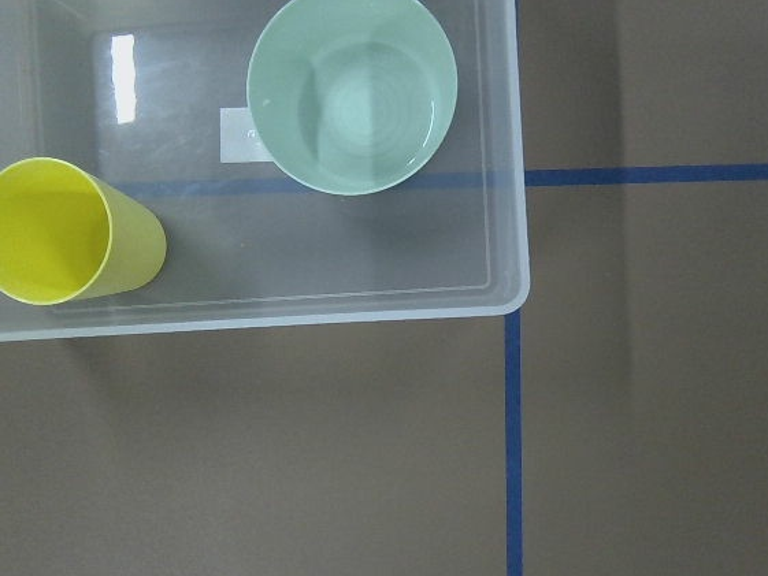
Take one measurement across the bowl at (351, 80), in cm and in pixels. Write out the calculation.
Real size ≈ 12.2 cm
Opposite edges: (248, 96), (456, 96)
Size in the image = 456 - 248 = 208 px
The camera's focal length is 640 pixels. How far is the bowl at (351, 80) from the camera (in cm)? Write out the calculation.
Distance = focal length × real size / size in the image = 640 × 12.2 / 208 = 37.5 cm
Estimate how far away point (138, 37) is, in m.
0.41
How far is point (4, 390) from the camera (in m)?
0.42
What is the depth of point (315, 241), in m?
0.41
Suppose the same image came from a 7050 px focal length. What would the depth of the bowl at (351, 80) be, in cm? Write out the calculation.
Distance = focal length × real size / size in the image = 7050 × 12.2 / 208 = 413.5 cm
